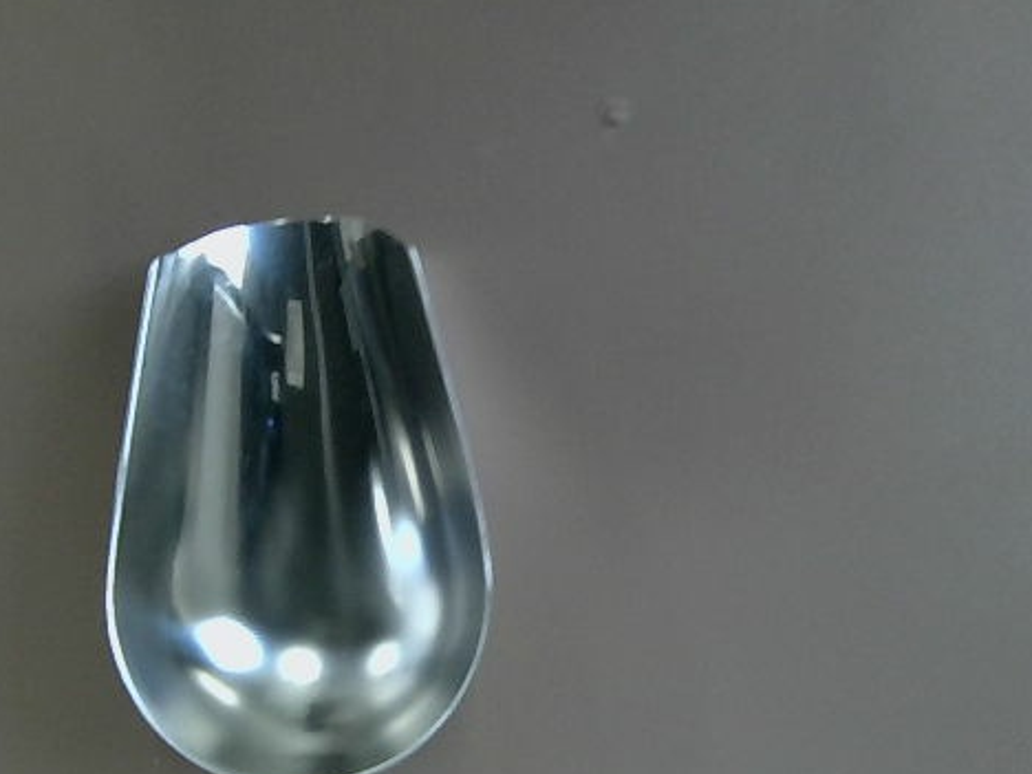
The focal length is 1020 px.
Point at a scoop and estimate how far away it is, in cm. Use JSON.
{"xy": [298, 587], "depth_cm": 28.4}
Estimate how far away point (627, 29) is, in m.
0.274
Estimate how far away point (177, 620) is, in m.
0.284
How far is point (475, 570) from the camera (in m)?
0.291
